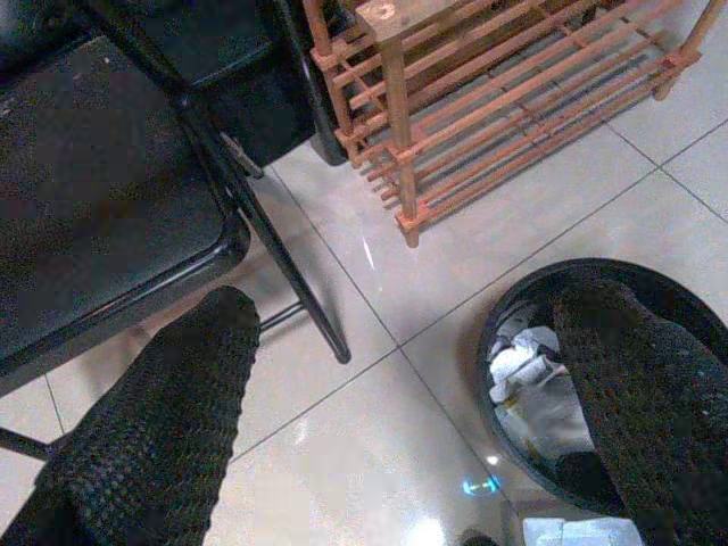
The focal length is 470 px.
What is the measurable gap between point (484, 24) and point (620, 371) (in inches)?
25.52

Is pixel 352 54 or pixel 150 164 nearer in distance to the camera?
pixel 150 164

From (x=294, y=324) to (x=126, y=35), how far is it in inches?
21.30

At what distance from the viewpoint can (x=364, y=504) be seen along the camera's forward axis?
26.16 inches

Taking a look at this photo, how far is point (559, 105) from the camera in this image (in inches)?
33.13

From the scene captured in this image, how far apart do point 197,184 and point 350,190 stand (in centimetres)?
42.7

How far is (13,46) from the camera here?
0.885 feet

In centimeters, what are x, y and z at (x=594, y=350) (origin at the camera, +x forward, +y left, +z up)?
(8.4, -4.1, -1.4)

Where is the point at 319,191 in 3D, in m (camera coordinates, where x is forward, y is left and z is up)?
(0.861, 0.090, 0.153)

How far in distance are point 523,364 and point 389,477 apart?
25.6 centimetres

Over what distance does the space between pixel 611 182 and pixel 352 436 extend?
61.1 cm

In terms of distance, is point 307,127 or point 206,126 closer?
point 206,126

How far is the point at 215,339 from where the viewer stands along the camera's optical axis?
0.080 meters

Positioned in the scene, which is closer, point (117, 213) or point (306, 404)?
point (117, 213)

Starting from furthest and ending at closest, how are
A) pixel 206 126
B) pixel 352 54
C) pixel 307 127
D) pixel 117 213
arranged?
pixel 307 127
pixel 352 54
pixel 117 213
pixel 206 126

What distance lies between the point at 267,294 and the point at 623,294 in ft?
2.460

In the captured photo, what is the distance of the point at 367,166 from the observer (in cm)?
86.6

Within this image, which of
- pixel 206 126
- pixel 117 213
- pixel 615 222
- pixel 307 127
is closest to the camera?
pixel 206 126

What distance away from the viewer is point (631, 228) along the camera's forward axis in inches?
30.07

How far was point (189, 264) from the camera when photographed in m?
0.425

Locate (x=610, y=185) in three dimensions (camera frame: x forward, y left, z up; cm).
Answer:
(79.3, -42.1, 15.2)

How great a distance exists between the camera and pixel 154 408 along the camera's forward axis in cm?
6.3

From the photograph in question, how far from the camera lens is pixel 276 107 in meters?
0.813
